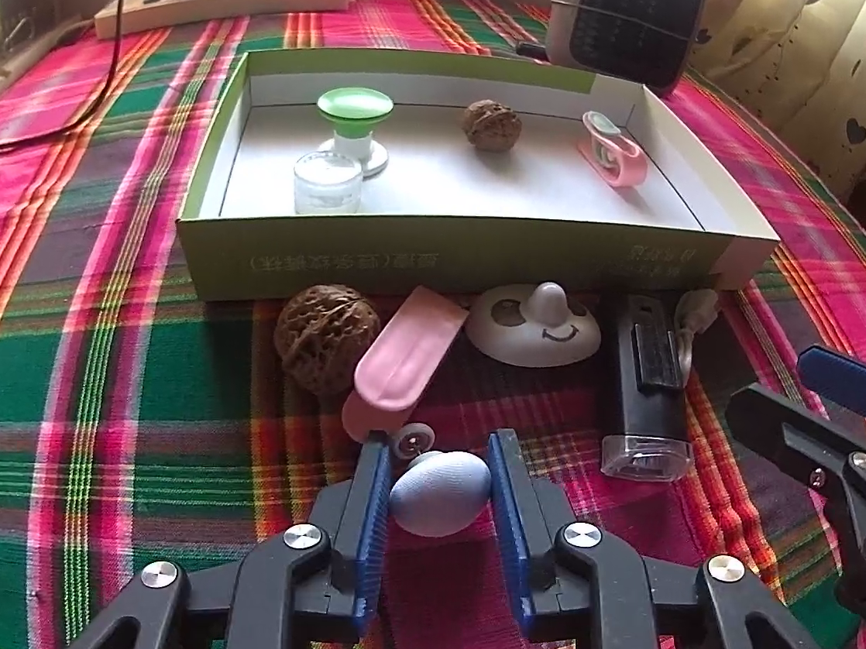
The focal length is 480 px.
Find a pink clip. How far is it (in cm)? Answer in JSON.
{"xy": [408, 358], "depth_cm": 12.3}
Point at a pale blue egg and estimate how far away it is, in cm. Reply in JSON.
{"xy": [439, 492], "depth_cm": 10.3}
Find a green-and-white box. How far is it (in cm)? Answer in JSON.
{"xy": [462, 262], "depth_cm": 15.4}
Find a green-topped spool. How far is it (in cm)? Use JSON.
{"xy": [354, 126], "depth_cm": 18.6}
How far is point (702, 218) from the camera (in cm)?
22.6
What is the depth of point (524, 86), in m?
0.25
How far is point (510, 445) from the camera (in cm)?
11.0
